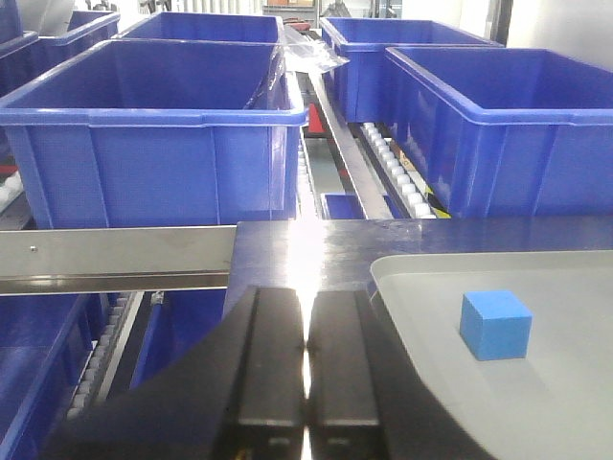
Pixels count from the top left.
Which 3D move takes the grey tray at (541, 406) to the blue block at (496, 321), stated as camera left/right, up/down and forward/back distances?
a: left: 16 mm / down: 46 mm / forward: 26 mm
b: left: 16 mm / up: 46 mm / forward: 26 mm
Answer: b
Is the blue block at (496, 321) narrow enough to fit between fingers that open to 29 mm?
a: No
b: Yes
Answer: a
